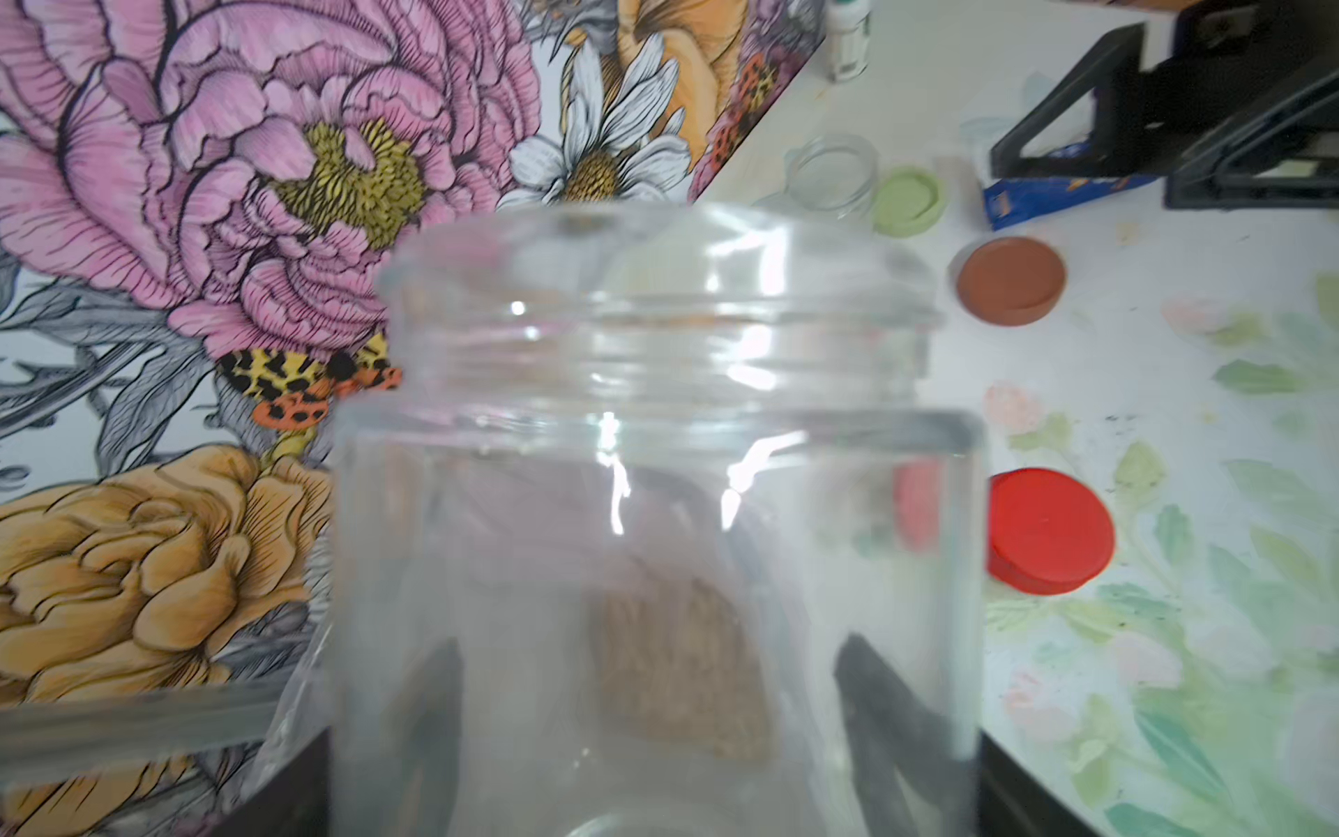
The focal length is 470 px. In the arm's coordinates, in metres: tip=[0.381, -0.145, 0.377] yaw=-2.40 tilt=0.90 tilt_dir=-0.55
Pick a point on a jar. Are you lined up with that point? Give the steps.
Jar: at (583, 695)
Going straight down, the gripper lands at: (792, 622)
Gap right in the image: about -0.005 m
Gap up in the image: about -0.001 m
Image right, in the arm's axes = (cos(yaw), sin(yaw)) = (cos(-2.40), sin(-2.40)) = (-0.737, -0.675)
Image up, in the arm's axes = (-sin(yaw), cos(yaw)) = (0.675, -0.737)
Move = gap right * image right + gap up * image up = -0.005 * (-0.737, -0.675) + (-0.001) * (0.675, -0.737) = (0.003, 0.004) m
Target = tip + move = (0.381, -0.145) + (0.003, 0.004) = (0.384, -0.141) m
Distance to move = sqrt(0.003^2 + 0.004^2) = 0.005 m
Lined up (within 0.02 m)? 0.005 < 0.02, so yes
